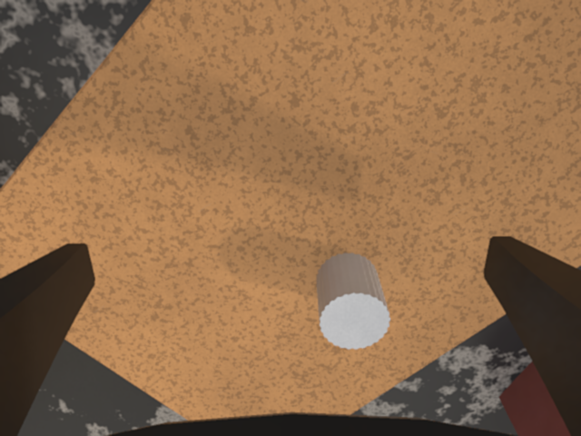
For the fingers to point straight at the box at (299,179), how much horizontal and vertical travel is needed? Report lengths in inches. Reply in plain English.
Adjust 0.1 inches right and 0.5 inches up.
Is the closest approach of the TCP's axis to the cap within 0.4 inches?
No
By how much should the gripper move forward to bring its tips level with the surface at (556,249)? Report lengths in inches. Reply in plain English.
0.9 inches from the fingertips.
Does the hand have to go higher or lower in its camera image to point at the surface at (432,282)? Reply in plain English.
That's a move down.
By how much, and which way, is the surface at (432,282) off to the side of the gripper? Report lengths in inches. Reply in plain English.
Around 1.9 inches right.
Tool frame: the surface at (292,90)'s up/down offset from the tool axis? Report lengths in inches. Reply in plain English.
Offset is 1.5 inches up.
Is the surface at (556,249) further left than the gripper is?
No
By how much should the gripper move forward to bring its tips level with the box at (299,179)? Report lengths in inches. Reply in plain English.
Looks like 1.0 inches.
